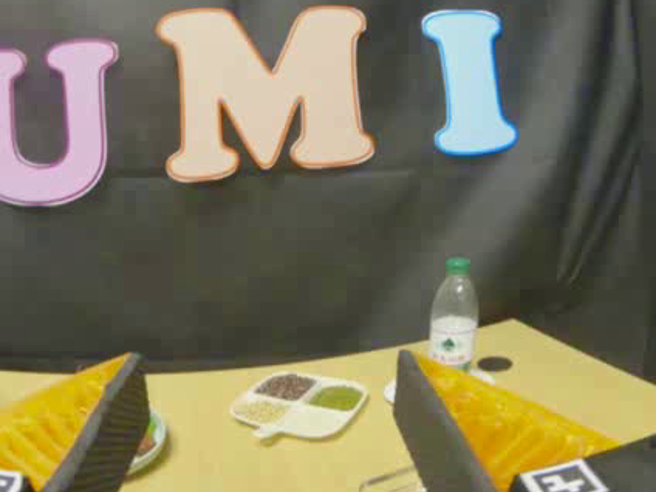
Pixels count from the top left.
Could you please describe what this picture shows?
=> A gripper with two orange-and-black fingers reaches toward a yellow table holding dishes and other items, in front of a black cloth backdrop decorated with large colourful letters.
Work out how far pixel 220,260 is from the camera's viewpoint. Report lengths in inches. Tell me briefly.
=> Maybe 32.8 inches.
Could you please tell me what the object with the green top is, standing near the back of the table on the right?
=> A clear plastic bottle with a white label
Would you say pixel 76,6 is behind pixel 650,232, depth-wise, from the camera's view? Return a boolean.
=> False
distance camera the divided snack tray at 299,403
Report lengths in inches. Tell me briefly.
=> Somewhere near 26.4 inches.
